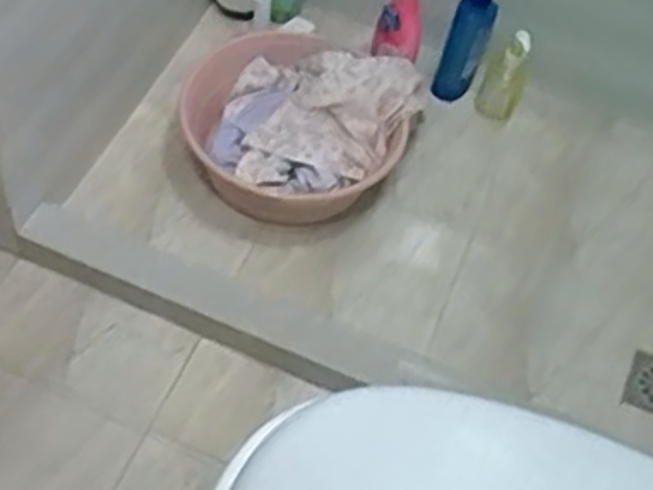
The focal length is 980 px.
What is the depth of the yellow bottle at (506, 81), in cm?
166.6
